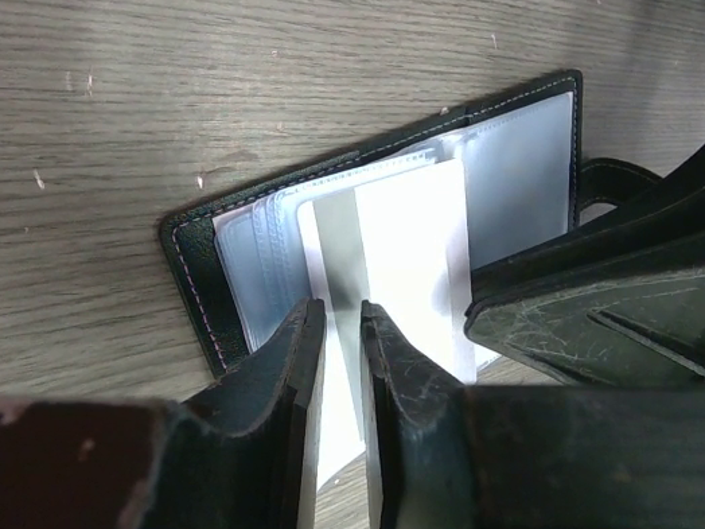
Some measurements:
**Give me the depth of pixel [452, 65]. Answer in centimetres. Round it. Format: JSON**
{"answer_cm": 16}

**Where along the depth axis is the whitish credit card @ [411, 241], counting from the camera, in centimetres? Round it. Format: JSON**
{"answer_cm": 16}

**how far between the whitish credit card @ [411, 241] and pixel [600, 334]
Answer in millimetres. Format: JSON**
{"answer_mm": 63}

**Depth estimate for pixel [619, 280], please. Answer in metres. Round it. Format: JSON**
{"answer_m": 0.15}

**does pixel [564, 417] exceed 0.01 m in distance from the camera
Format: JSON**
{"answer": true}

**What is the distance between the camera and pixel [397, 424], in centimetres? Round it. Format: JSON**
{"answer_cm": 7}

